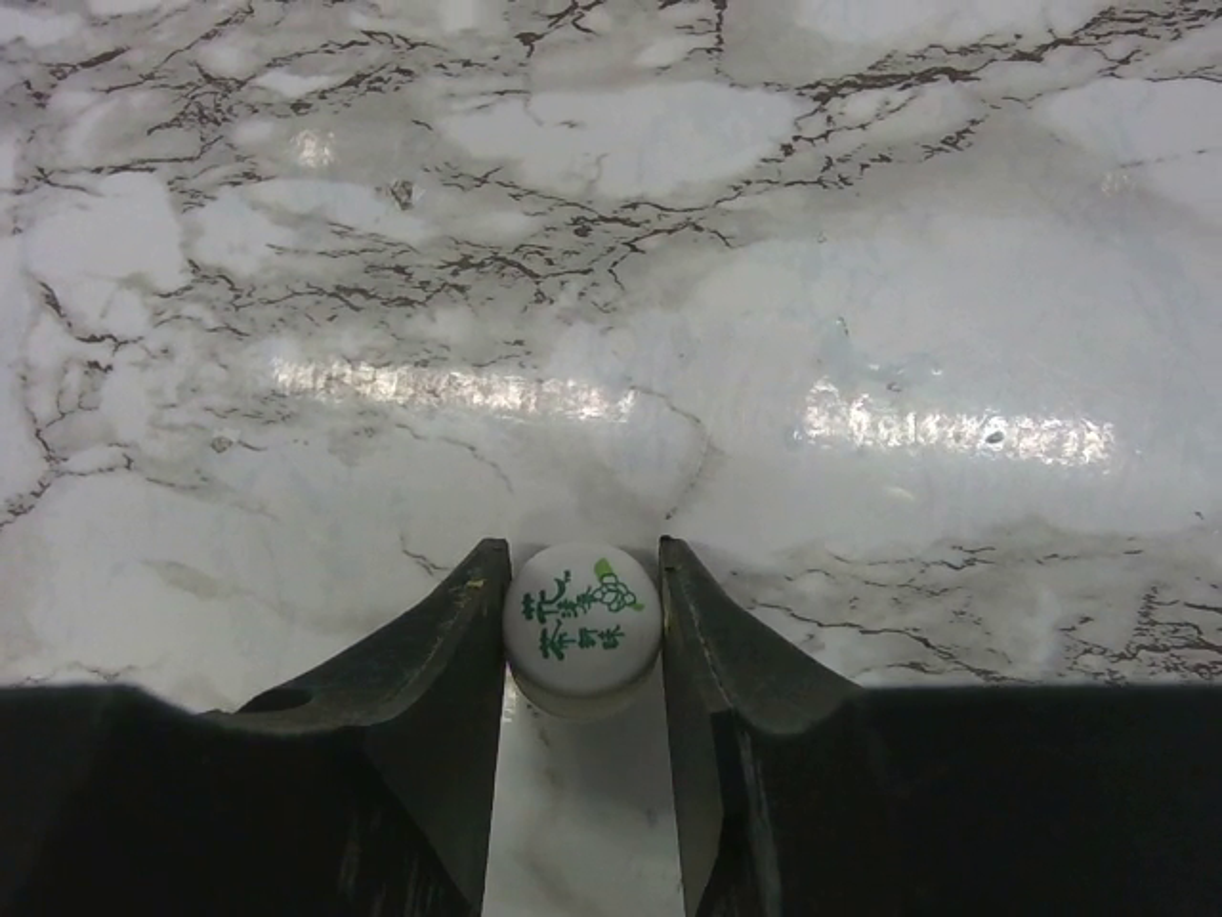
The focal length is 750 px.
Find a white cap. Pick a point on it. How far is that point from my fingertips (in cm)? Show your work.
Where the fingertips would meet: at (585, 562), depth: about 14.9 cm
White cap: at (583, 610), depth: about 12.6 cm
Ahead = object depth - fingertip depth = 12.6 - 14.9 = -2.3 cm
Right of the fingertips: about 0.1 cm
Down from the fingertips: about 0.5 cm
Straight-line distance = sqrt(ahead^2 + right^2 + down^2) = sqrt((-2.3)^2 + 0.1^2 + 0.5^2) = 2.4 cm
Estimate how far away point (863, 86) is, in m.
0.15
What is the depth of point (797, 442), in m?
0.15
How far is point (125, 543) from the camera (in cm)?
17.2
